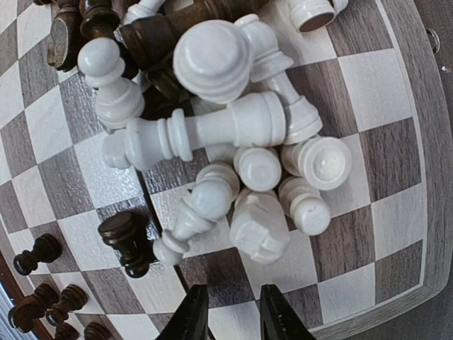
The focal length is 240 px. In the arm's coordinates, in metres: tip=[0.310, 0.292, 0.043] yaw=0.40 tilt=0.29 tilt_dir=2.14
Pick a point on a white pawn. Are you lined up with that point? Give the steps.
White pawn: pixel (213, 195)
Spot straight below the gripper: (234, 288)
Error right in the picture ≈ -0.005 m
Error up in the picture ≈ 0.051 m
Picture right, in the arm's axes = (cos(yaw), sin(yaw)) = (cos(0.40), sin(0.40)) = (0.921, 0.389)
Picture up, in the arm's axes = (-sin(yaw), cos(yaw)) = (-0.389, 0.921)
Move = error right × picture right + error up × picture up = -0.005 × (0.921, 0.389) + 0.051 × (-0.389, 0.921) = (-0.024, 0.045) m
Goal = tip + move = (0.310, 0.292) + (-0.024, 0.045) = (0.286, 0.337) m
Distance to move = √((-0.024)² + 0.045²) = 0.051 m
Lined up (within 0.02 m)? 0.051 ≥ 0.02, so no
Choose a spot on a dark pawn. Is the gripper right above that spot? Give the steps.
Dark pawn: pixel (117, 230)
Spot straight below the gripper: (234, 288)
Error right in the picture ≈ -0.045 m
Error up in the picture ≈ 0.032 m
Picture right, in the arm's axes = (cos(yaw), sin(yaw)) = (cos(0.40), sin(0.40)) = (0.921, 0.389)
Picture up, in the arm's axes = (-sin(yaw), cos(yaw)) = (-0.389, 0.921)
Move = error right × picture right + error up × picture up = -0.045 × (0.921, 0.389) + 0.032 × (-0.389, 0.921) = (-0.054, 0.012) m
Goal = tip + move = (0.310, 0.292) + (-0.054, 0.012) = (0.256, 0.304) m
Distance to move = √((-0.054)² + 0.012²) = 0.055 m
Lined up (within 0.02 m)? 0.055 ≥ 0.02, so no
